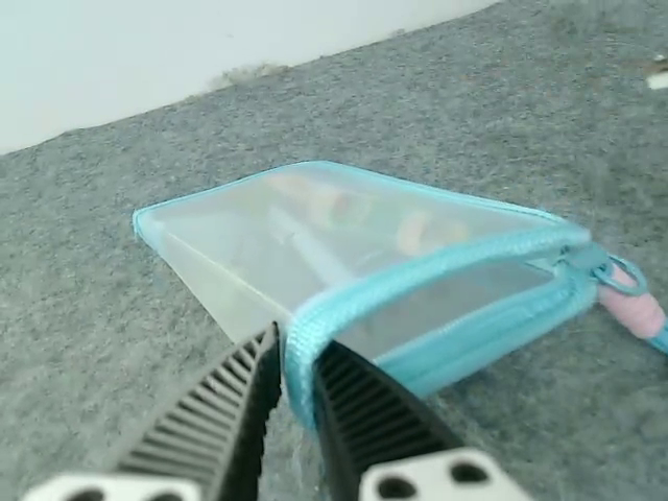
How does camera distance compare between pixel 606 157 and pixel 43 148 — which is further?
pixel 43 148

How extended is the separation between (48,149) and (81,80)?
0.06m

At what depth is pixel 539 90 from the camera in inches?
13.71

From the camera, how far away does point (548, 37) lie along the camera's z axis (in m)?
0.39

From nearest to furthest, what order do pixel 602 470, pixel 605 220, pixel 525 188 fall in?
pixel 602 470 < pixel 605 220 < pixel 525 188

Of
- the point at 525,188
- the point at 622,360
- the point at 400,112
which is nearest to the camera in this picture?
the point at 622,360

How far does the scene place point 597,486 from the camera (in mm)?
175

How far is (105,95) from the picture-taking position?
39.4 cm

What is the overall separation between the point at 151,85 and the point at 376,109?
0.19m

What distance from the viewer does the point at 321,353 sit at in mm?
114

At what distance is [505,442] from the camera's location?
0.19m

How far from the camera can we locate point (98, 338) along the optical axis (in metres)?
0.25

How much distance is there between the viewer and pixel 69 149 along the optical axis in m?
0.39

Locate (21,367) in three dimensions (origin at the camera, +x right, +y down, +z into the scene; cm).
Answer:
(-16.4, 6.2, 24.9)

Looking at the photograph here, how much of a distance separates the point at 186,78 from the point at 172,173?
0.360ft

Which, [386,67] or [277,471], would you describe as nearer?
[277,471]

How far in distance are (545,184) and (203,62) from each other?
0.29 m

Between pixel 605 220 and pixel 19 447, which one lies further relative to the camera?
pixel 605 220

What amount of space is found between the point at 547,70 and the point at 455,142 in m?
0.11

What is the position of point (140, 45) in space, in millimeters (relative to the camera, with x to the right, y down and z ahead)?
(-153, -163, 377)

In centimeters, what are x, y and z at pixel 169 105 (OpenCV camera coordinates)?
(-14.2, -12.6, 41.2)

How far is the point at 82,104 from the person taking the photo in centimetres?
39.4

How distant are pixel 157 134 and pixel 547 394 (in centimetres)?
33.4
